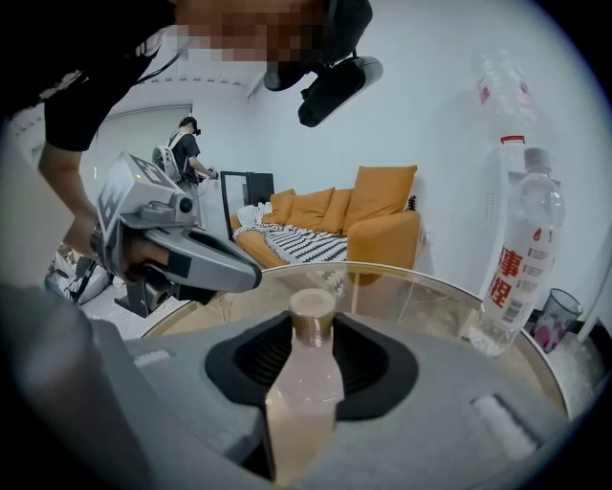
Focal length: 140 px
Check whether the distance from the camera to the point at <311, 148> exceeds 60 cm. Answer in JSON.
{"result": true}
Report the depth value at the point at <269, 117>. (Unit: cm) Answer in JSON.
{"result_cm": 182}
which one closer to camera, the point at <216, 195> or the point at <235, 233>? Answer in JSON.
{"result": "point at <235, 233>"}
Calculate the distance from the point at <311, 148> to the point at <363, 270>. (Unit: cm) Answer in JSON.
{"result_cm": 148}
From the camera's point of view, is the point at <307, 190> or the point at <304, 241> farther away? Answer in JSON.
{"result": "point at <307, 190>"}
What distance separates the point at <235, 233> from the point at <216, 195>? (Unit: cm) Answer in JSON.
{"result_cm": 121}
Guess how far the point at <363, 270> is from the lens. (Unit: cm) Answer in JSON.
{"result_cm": 38}
